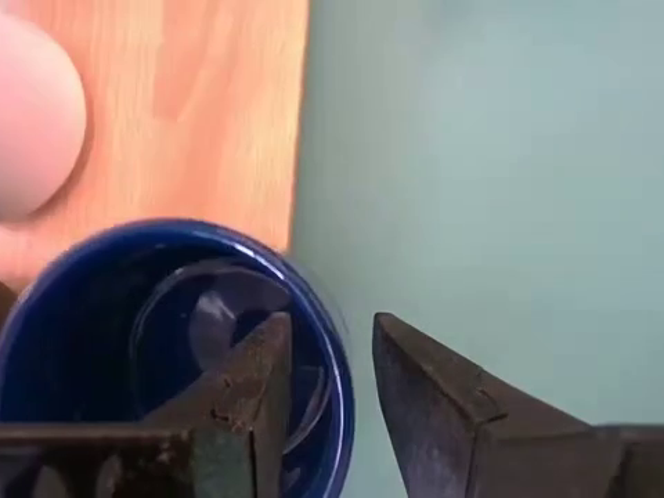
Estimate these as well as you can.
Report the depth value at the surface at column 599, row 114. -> 9.6 inches.
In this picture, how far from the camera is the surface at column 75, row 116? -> 7.5 inches.
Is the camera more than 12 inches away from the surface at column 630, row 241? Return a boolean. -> False
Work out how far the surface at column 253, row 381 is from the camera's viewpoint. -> 2.7 inches.
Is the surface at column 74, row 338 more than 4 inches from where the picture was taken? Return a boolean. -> True
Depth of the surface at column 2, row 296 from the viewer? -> 6.7 inches.
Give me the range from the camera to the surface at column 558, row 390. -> 9.3 inches.
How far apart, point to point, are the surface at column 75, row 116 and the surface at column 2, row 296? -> 3.3 inches.
